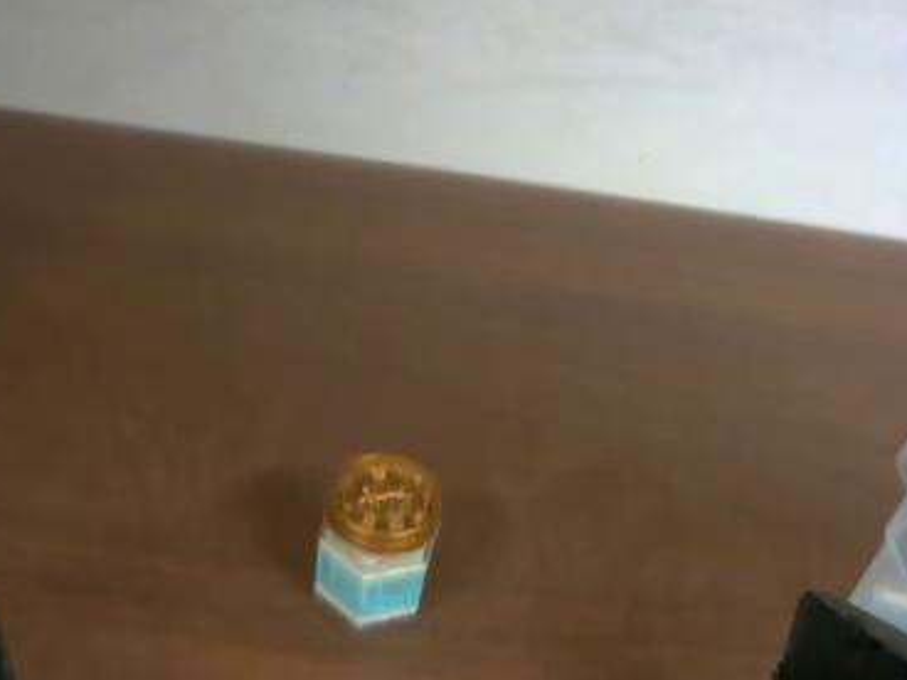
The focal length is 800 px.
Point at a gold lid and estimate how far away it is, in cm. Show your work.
Location: (383, 513)
Endpoints: (329, 503), (439, 503)
Size in pixels = 439 - 329 = 110 px
Physical size ~ 3.8 cm
Distance = focal length * physical size / size in pixels = 800 * 3.8 / 110 = 27.6 cm
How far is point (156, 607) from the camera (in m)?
0.29
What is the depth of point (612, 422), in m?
0.40
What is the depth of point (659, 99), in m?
0.58
